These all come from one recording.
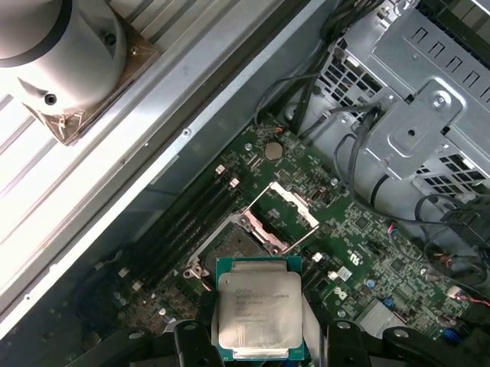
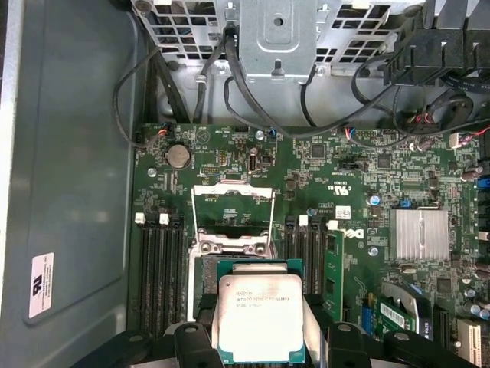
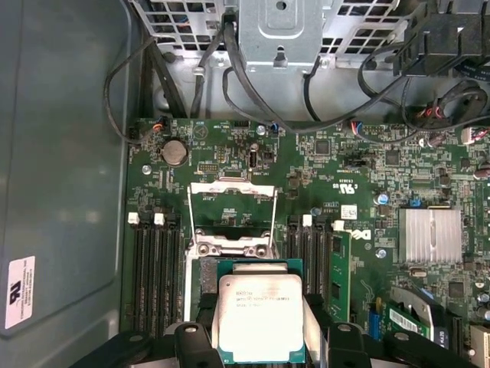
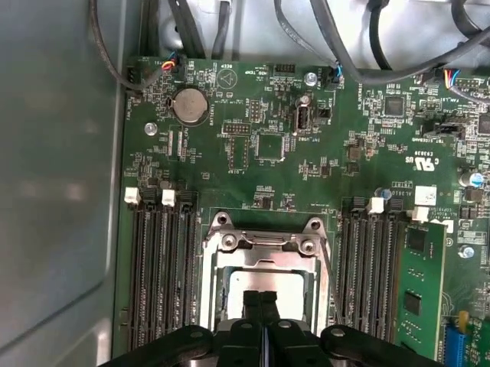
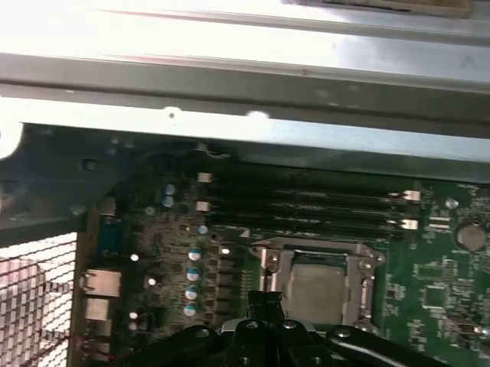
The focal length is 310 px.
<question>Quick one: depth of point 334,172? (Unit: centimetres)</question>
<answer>Approximately 22.9cm.</answer>
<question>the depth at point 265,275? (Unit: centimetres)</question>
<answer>Approximately 22.5cm.</answer>
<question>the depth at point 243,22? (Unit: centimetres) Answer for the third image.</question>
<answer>Approximately 17.6cm.</answer>
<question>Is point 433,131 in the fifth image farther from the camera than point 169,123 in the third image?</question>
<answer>No.</answer>
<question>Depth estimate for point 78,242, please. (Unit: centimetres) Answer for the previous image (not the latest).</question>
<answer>Approximately 14.4cm.</answer>
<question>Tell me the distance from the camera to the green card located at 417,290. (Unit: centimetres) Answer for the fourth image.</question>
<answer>Approximately 16.2cm.</answer>
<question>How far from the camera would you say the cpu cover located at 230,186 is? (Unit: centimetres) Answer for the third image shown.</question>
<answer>Approximately 24.7cm.</answer>
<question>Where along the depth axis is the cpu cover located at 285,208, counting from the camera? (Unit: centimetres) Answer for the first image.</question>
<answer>Approximately 33.0cm.</answer>
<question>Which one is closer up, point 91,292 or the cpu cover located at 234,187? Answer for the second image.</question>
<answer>Point 91,292.</answer>
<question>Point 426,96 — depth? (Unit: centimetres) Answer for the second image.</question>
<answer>Approximately 25.5cm.</answer>
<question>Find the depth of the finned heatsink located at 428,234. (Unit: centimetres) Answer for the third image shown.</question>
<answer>Approximately 23.7cm.</answer>
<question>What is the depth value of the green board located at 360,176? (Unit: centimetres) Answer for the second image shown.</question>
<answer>Approximately 26.6cm.</answer>
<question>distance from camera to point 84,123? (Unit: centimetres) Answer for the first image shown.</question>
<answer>Approximately 35.4cm.</answer>
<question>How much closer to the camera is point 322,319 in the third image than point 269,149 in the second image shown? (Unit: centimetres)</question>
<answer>14.4cm.</answer>
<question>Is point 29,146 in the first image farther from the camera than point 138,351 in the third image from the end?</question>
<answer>Yes.</answer>
